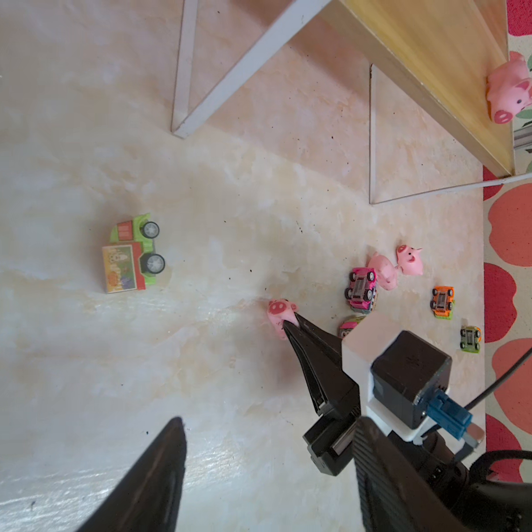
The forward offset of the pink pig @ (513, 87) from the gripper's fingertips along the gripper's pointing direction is 217 mm.
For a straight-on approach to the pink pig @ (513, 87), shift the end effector 199 mm to the right and 97 mm up.
